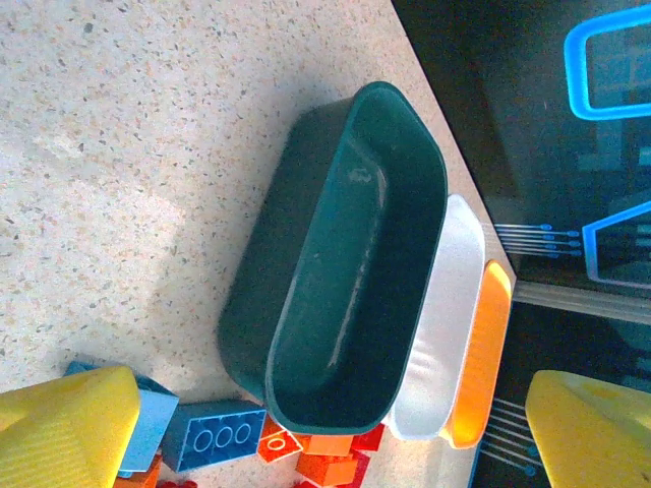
> If the robot turned its wrist camera as little as possible so that the blue brick at [211, 432] just slipped out of view, would it turn right or left?
A) left
B) right
B) right
> If you stood in front of the camera looking at it, would the blue brick at [211, 432] be on your right?
A) no
B) yes
B) yes
